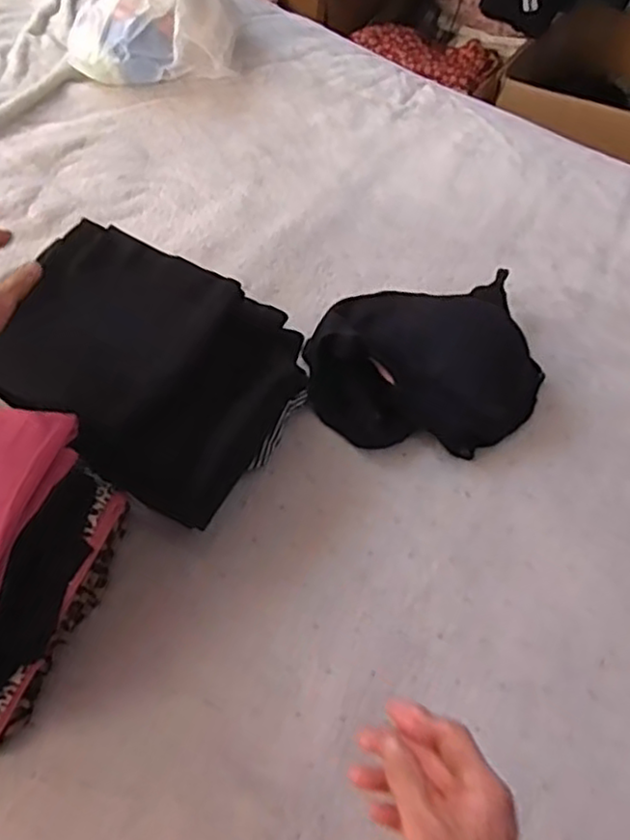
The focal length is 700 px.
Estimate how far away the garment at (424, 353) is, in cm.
65.9
